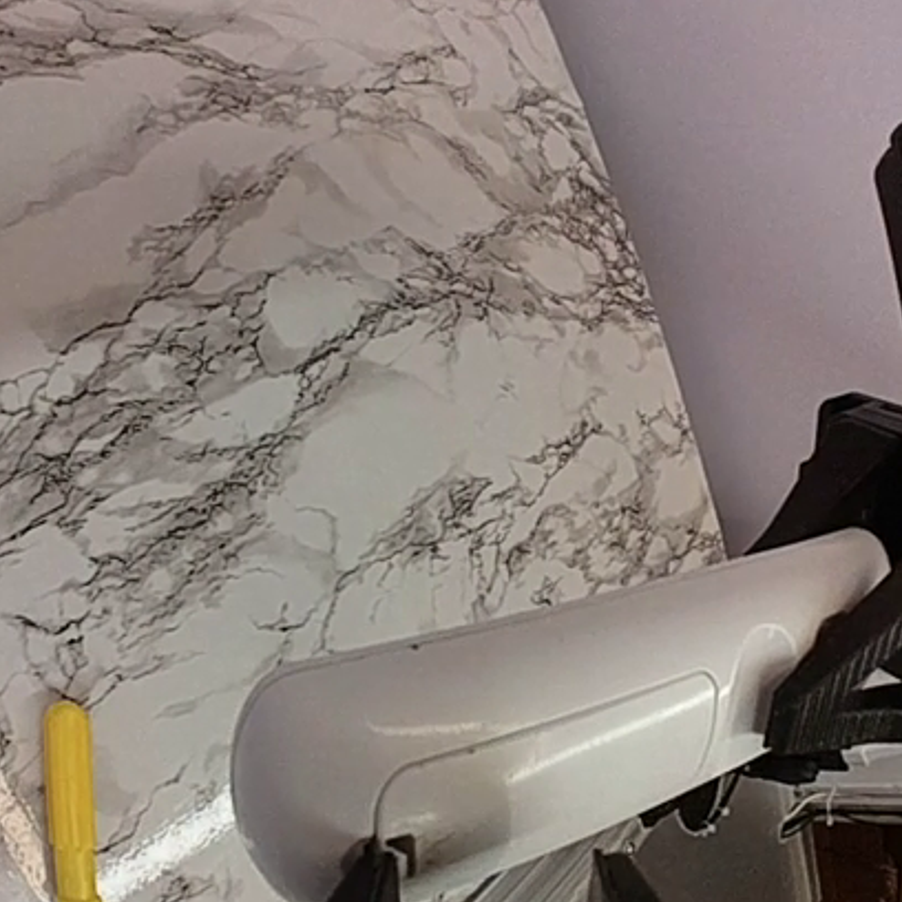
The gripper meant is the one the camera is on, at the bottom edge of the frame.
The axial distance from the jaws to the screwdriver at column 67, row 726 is 12.0 centimeters.
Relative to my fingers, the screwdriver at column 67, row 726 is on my left.
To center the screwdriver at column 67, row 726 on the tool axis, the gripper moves 15.8 centimeters to the left and 8.8 centimeters down.
